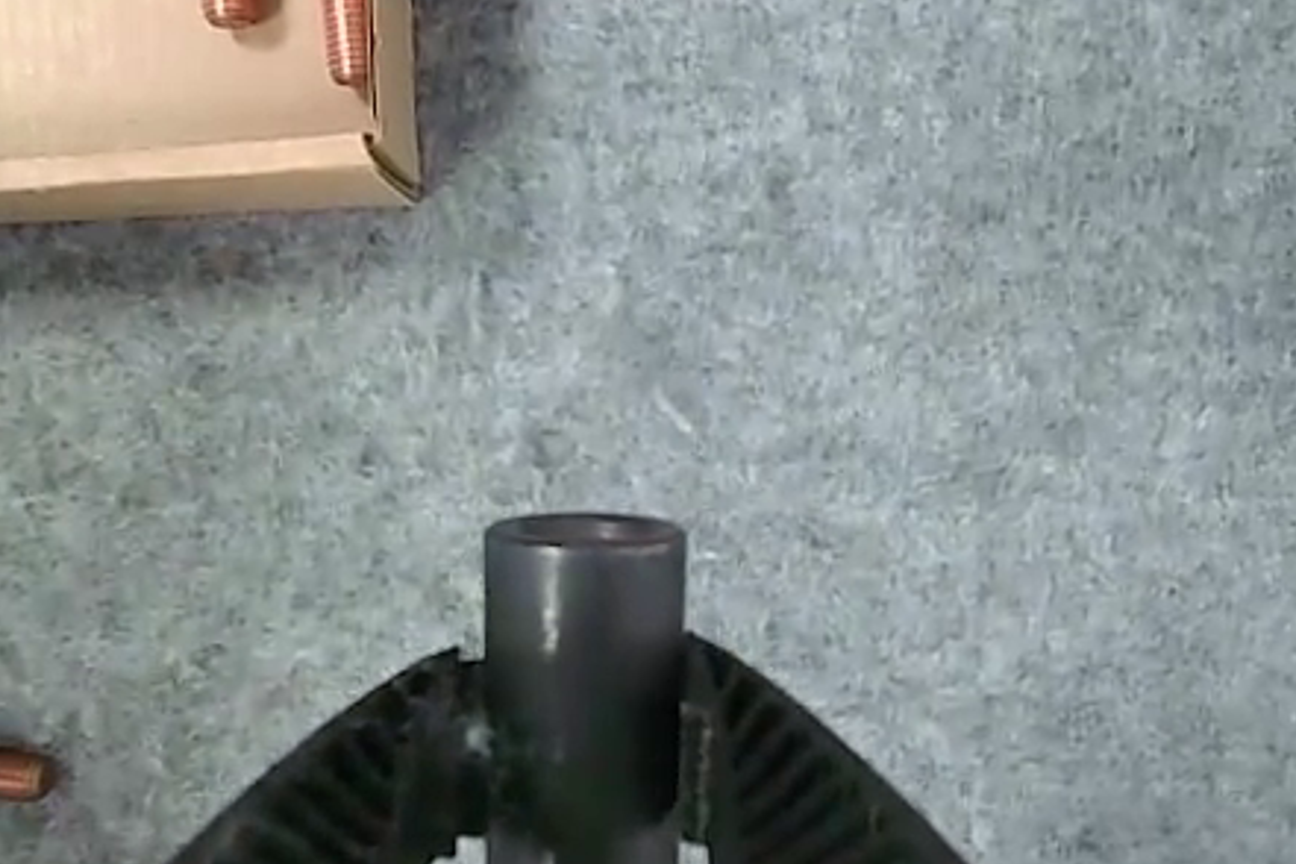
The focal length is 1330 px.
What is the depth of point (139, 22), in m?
0.255
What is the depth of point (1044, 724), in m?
0.263
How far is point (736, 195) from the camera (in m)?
0.254
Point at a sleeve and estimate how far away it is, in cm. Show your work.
Location: (580, 609)
Endpoints: (486, 720), (680, 720)
Size in the image = 680 - 486 = 194 px
Physical size ≈ 1.8 cm
Depth = focal length · physical size / size in the image = 1330 · 1.8 / 194 = 12.3 cm
